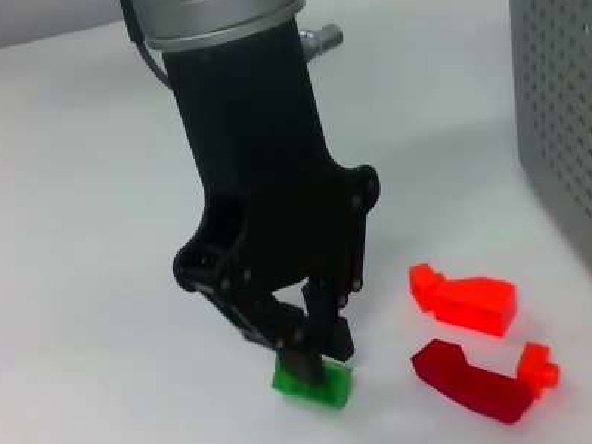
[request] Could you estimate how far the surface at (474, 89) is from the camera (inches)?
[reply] 21.8 in.
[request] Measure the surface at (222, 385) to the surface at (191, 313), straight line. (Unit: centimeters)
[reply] 5.3 cm.
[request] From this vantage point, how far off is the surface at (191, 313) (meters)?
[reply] 0.434 m.
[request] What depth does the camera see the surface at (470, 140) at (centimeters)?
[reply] 50.9 cm.
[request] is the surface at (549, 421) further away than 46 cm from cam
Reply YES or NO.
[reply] NO.
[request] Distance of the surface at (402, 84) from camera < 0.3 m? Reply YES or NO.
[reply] NO.
